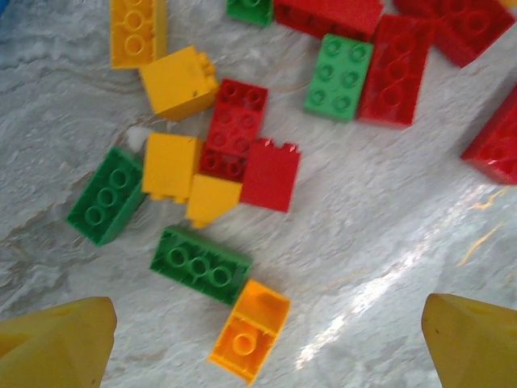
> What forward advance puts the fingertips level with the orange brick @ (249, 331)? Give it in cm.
7.0
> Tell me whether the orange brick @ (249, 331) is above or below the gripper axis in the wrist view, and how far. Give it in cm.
down: 8.9
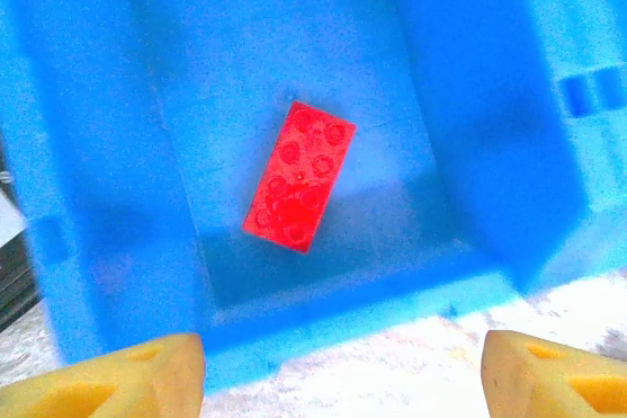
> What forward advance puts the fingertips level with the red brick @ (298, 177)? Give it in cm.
11.6
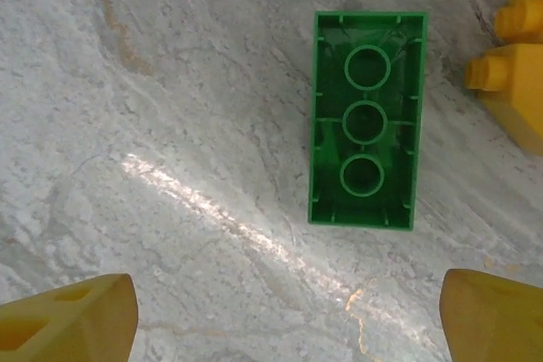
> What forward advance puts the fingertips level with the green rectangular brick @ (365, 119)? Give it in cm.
4.8
